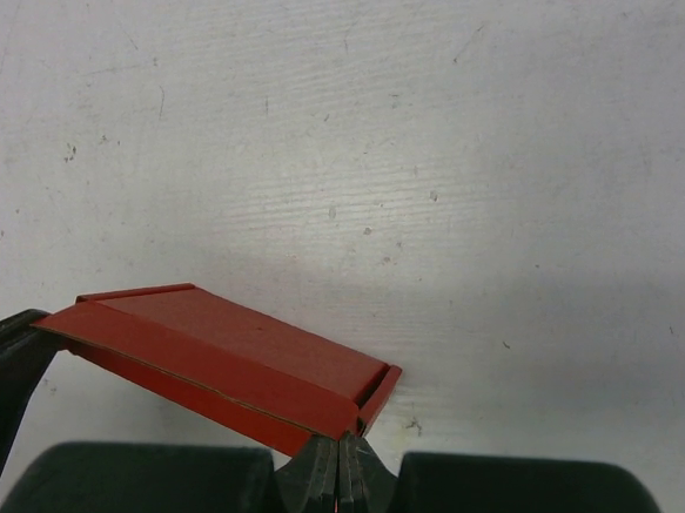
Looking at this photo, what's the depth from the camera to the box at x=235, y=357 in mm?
179 mm
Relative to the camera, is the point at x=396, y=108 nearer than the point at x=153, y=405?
Yes
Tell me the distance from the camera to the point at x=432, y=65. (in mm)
226 mm
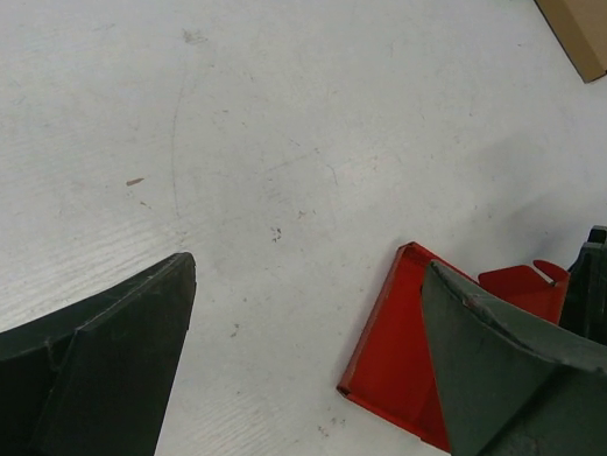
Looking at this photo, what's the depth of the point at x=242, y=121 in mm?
368 mm
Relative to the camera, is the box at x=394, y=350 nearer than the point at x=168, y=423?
No
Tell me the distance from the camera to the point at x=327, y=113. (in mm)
395 mm
